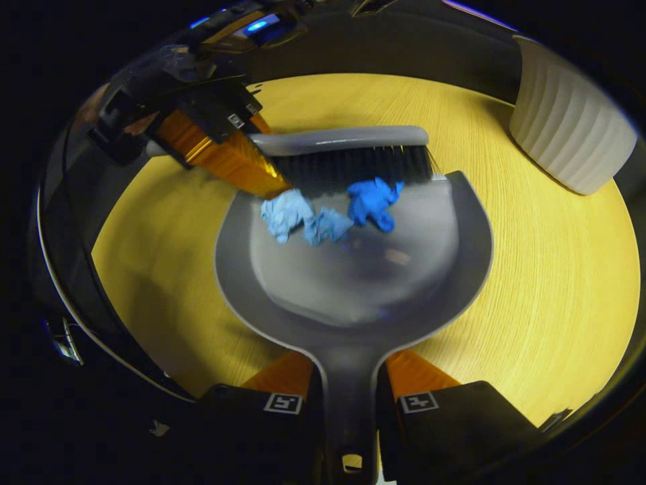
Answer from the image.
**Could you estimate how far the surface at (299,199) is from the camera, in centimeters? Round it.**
~18cm.

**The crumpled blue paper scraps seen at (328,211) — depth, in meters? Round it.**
~0.18m.

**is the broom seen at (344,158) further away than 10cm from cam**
Yes.

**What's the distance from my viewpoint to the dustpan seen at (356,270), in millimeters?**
~161mm.

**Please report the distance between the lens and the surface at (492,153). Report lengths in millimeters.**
~190mm.

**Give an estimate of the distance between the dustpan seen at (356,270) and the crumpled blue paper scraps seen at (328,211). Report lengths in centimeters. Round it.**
~6cm.

